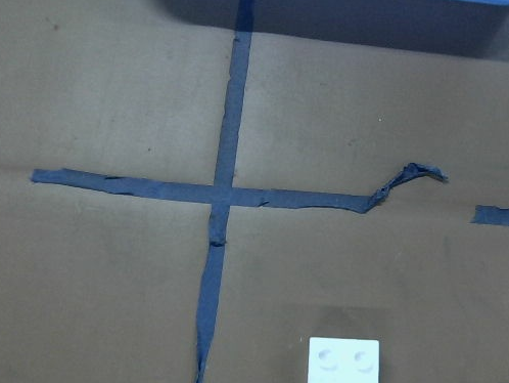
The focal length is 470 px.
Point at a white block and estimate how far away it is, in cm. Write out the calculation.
Location: (342, 366)
Edges: (307, 374), (377, 377)
Apparent span = √((377 − 307)² + (377 − 374)²) = 70 px
Real span ≈ 3.1 cm
Distance = focal length × real span / apparent span = 470 × 3.1 / 70 = 20.8 cm
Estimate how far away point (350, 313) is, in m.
0.240
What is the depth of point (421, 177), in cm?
25.9
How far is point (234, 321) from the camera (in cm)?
23.7
